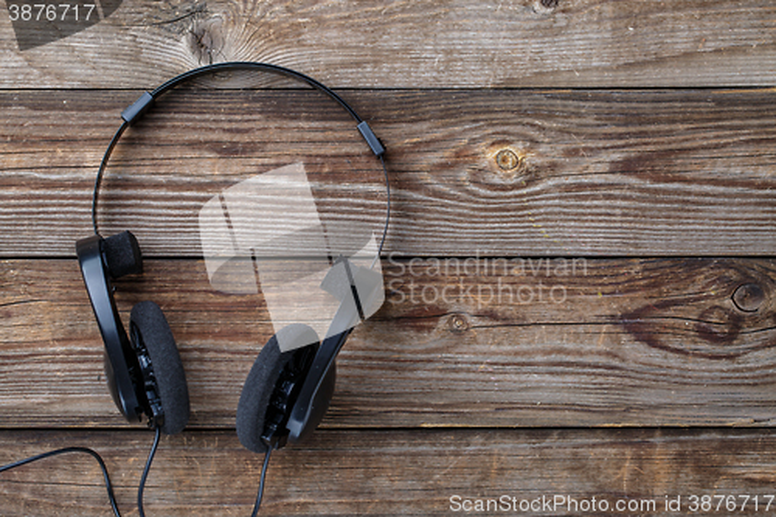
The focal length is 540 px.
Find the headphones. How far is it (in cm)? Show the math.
Location: (154, 348)
Edges: (129, 106), (272, 447)
Span in the image = √((272 - 129)² + (447 - 106)²) = 370 px
Physical span ≈ 16.8 cm
Depth = focal length × physical span / span in the image = 540 × 16.8 / 370 = 24.5 cm
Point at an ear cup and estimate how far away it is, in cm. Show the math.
Location: (163, 364)
Edges: (145, 301), (182, 429)
Span in the image = √((182 - 145)² + (429 - 301)²) = 133 px
Physical span ≈ 6.1 cm
Depth = focal length × physical span / span in the image = 540 × 6.1 / 133 = 24.8 cm
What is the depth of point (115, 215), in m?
0.286
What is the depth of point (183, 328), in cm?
28.9
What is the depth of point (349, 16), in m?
0.286
